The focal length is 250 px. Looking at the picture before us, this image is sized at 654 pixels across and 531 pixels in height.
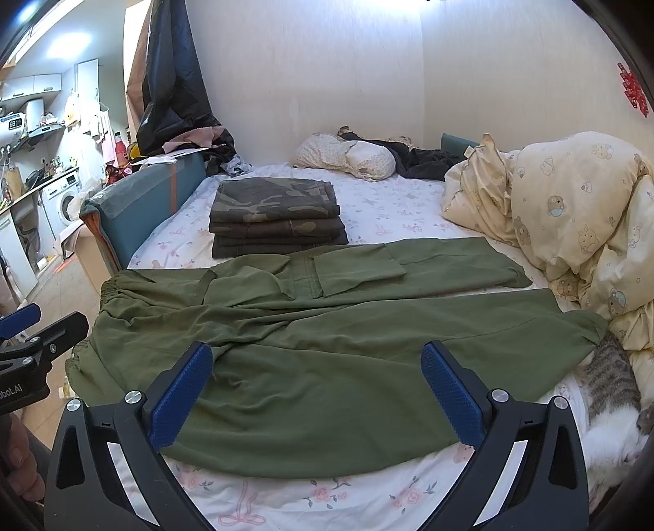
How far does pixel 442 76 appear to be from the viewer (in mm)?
1080

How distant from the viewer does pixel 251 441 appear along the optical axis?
218 millimetres

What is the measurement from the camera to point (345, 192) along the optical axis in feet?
2.930

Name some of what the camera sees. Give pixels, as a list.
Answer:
- floral bed sheet (327,496)
- striped cat (613,380)

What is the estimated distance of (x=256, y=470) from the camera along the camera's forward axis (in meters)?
0.189

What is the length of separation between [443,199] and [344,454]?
792mm

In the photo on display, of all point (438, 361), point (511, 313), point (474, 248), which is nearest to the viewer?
point (438, 361)

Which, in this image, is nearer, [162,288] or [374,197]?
[162,288]

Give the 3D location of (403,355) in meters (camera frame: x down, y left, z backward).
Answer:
(0.110, -0.113, -0.306)

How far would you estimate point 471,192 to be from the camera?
1.915 feet

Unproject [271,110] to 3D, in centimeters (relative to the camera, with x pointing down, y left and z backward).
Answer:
(-99.4, 28.3, -129.6)

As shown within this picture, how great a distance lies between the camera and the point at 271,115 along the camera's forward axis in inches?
51.85

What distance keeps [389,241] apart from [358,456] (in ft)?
1.544

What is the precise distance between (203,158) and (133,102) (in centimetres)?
52.5

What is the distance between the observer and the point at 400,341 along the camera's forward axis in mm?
322

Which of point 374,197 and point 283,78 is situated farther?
point 283,78

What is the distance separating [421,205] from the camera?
78.1 centimetres

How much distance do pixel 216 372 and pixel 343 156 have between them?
1.125 meters
